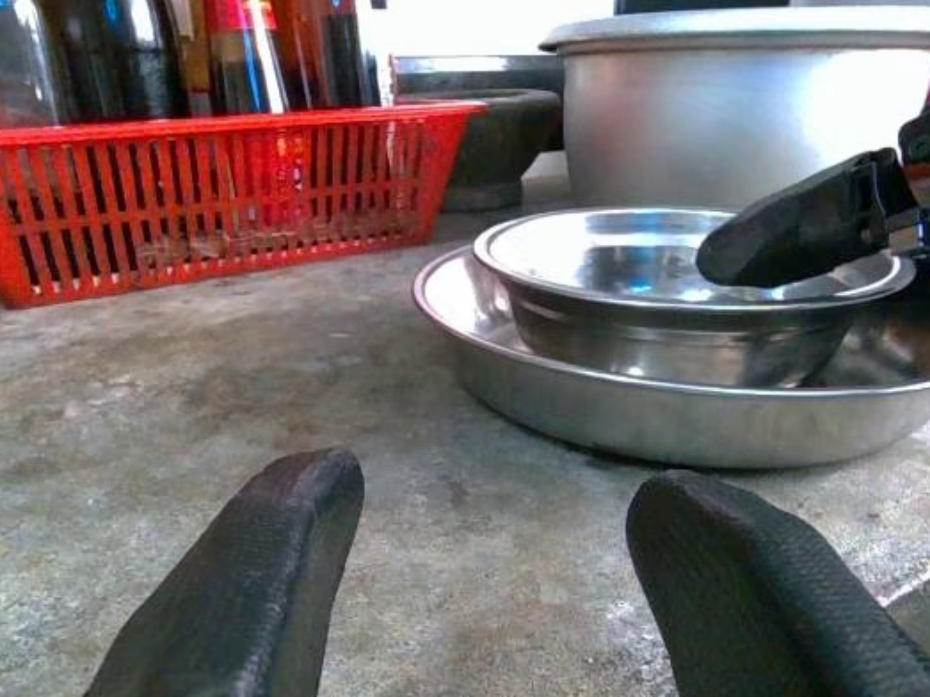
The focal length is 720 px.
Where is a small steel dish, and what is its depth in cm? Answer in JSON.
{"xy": [669, 322], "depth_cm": 21.0}
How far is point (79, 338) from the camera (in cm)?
32.1
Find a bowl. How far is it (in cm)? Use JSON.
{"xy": [694, 107], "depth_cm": 37.9}
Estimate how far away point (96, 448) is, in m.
0.225
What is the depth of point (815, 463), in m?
0.198
